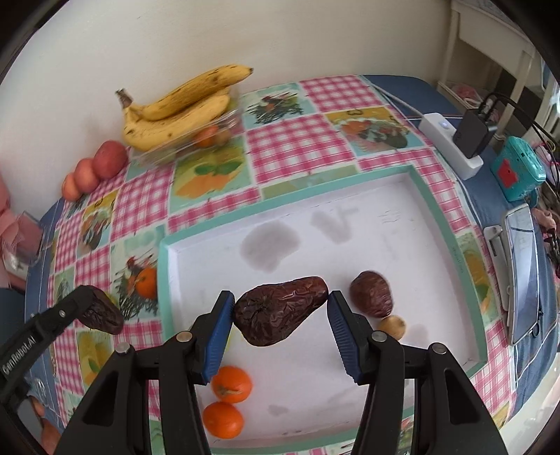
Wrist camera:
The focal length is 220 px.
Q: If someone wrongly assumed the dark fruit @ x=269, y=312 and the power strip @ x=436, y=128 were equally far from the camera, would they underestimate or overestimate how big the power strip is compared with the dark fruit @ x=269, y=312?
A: underestimate
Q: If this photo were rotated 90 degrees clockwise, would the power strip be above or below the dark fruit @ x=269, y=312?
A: below
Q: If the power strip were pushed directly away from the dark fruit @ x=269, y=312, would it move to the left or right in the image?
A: right
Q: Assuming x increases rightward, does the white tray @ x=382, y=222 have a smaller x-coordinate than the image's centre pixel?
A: no
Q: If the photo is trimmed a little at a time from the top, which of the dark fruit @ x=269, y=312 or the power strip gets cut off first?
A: the power strip
